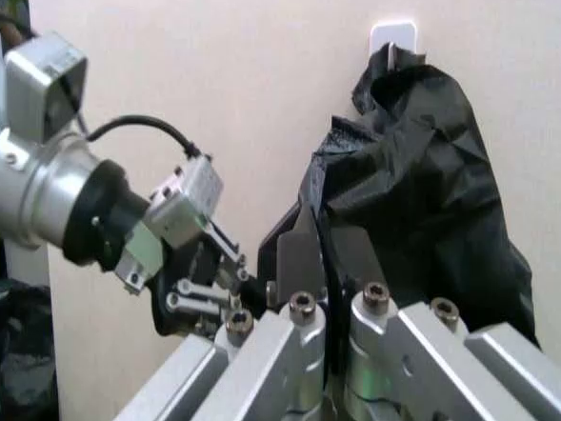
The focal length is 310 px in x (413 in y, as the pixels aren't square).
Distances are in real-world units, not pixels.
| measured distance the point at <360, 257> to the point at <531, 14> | 34.8 cm. |
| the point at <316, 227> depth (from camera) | 12.5 cm. |
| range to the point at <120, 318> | 53.7 cm. |
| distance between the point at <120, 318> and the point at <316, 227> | 52.5 cm. |
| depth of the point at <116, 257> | 24.8 cm. |
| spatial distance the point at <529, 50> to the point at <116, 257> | 42.2 cm. |
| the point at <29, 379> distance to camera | 58.3 cm. |
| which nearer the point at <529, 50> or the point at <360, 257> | The point at <360, 257>. |
